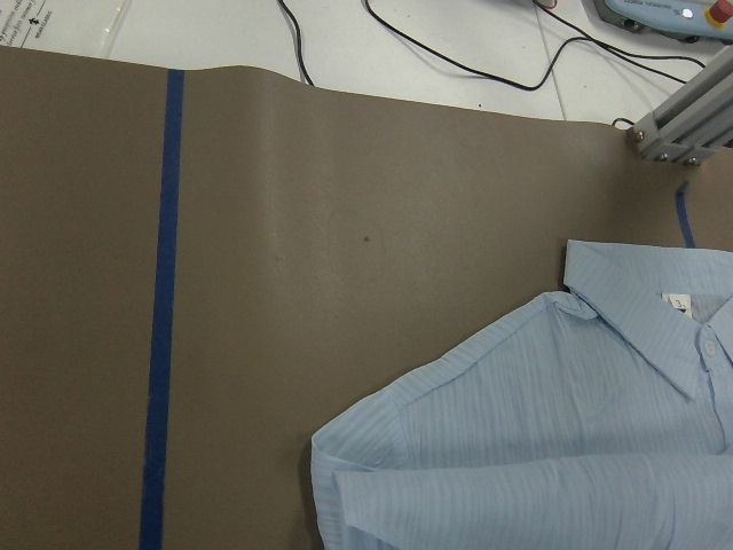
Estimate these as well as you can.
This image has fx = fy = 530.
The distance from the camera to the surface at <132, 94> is 33 cm.
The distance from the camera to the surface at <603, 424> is 34 cm.
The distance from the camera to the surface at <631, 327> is 37 cm.
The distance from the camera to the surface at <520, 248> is 37 cm.
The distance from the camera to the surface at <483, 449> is 31 cm.
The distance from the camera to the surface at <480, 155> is 40 cm.
